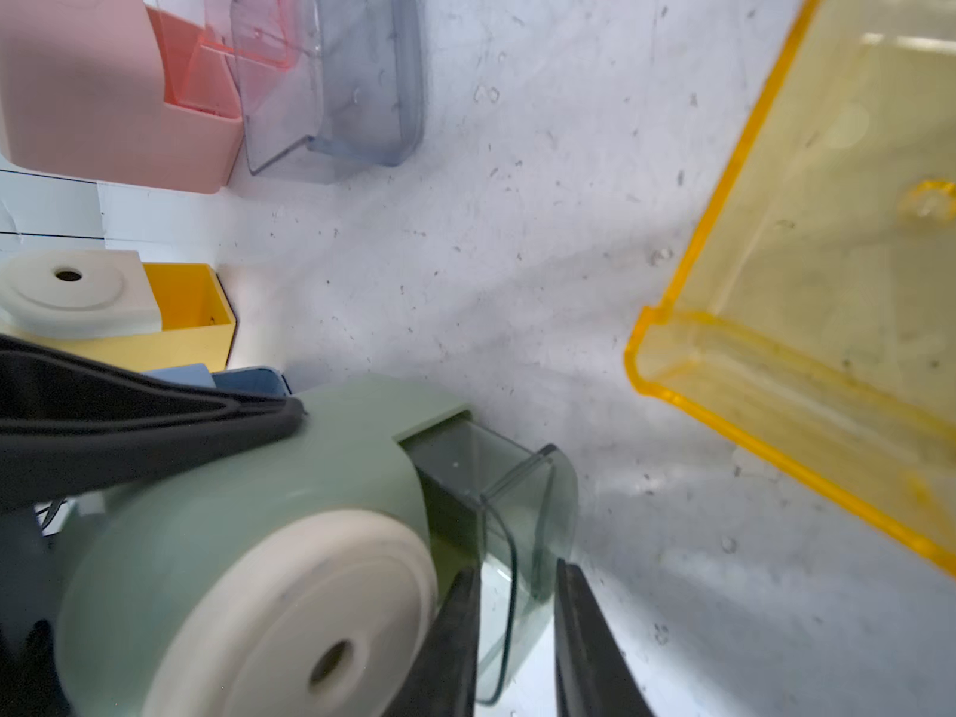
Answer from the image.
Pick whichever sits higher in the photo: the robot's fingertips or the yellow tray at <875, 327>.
the yellow tray at <875, 327>
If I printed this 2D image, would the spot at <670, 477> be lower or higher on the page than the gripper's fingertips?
higher
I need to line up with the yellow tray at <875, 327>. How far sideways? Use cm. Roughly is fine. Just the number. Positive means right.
6
